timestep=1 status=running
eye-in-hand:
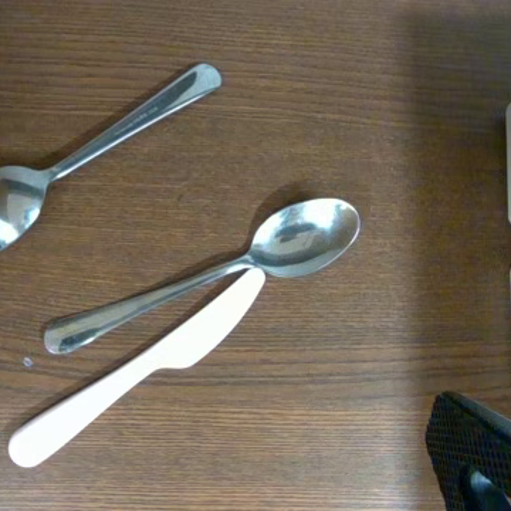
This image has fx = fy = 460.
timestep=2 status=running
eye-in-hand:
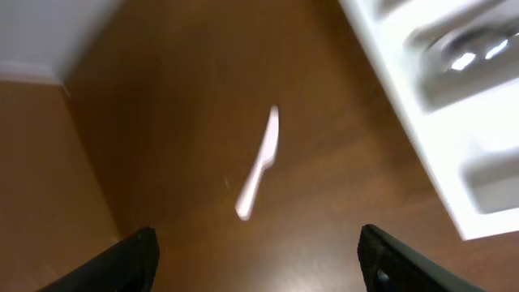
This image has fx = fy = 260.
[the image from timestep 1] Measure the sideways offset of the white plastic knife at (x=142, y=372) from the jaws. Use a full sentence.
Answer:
The horizontal offset in the image from the tool tip to the white plastic knife at (x=142, y=372) is 4.1 centimeters to the left.
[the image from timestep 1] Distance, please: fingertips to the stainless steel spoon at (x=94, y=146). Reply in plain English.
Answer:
Distance from the fingertips to the stainless steel spoon at (x=94, y=146): 22.3 centimeters.
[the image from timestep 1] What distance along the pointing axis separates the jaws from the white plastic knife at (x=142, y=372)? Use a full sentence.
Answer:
Counting only the direction the gripper points, the white plastic knife at (x=142, y=372) is ahead of the jaw tips by 14.0 centimeters.
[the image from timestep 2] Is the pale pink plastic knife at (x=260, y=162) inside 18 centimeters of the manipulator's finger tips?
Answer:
Nope.
